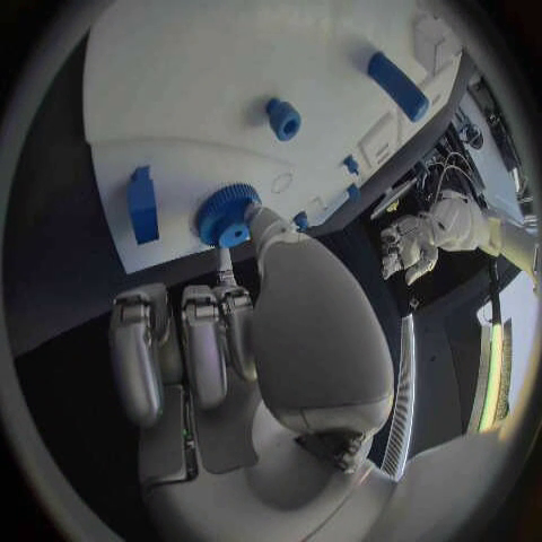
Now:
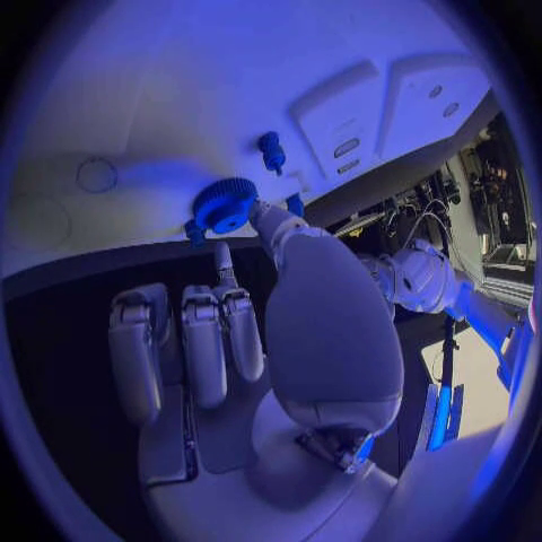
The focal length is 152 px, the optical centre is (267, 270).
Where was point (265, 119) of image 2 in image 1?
[350, 150]
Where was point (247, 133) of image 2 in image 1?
[342, 158]
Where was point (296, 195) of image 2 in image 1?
[353, 185]
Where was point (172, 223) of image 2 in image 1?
[291, 215]
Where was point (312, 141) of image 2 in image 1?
[367, 154]
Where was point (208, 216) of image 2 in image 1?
moved
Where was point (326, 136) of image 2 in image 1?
[373, 149]
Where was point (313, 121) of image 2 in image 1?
[369, 146]
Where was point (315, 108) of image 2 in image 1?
[370, 141]
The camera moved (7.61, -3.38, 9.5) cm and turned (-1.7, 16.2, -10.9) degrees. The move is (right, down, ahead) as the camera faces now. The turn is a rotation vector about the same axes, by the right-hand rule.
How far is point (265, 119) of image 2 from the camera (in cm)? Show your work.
Match in image 1: (350, 150)
Lens distortion: too large to triangulate
Depth by eye ≈ 6.9 cm
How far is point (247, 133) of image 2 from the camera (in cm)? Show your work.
Match in image 1: (342, 158)
Lens distortion: too large to triangulate
Depth by eye ≈ 7.5 cm
